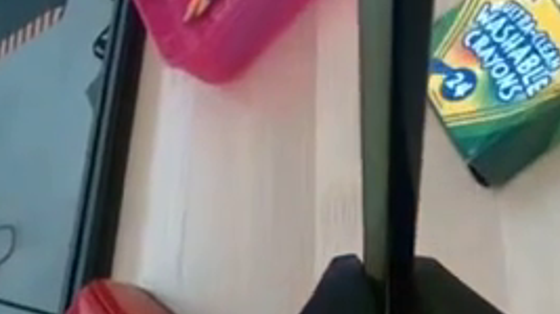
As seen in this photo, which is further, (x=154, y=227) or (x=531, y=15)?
(x=154, y=227)

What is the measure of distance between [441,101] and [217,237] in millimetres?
152

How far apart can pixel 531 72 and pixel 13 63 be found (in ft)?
9.323

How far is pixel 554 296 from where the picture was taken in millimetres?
234

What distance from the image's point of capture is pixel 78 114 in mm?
2314

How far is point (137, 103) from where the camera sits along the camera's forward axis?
0.470 metres

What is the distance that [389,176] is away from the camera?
0.085 metres

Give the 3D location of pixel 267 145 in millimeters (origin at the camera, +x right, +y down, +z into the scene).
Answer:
(-6, -6, 366)

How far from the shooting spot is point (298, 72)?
372 mm

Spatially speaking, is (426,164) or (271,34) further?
(271,34)

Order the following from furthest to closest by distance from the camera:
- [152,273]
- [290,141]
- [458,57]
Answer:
[152,273] → [290,141] → [458,57]

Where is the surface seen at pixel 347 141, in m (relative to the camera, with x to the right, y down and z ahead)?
(0.033, -0.008, 0.330)

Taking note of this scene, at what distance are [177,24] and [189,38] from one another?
0.105ft

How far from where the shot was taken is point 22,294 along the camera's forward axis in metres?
2.130

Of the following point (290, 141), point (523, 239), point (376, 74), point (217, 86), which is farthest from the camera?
point (217, 86)

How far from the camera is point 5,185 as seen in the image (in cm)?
246.2

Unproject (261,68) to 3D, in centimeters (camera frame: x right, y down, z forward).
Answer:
(-1.0, -5.1, 39.6)

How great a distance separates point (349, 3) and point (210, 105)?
10.5cm

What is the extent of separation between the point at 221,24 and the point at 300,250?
141 mm

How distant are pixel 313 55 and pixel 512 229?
0.519 ft

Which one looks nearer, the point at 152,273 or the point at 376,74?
the point at 376,74

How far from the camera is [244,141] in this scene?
0.381 m

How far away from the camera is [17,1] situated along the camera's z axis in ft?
9.989
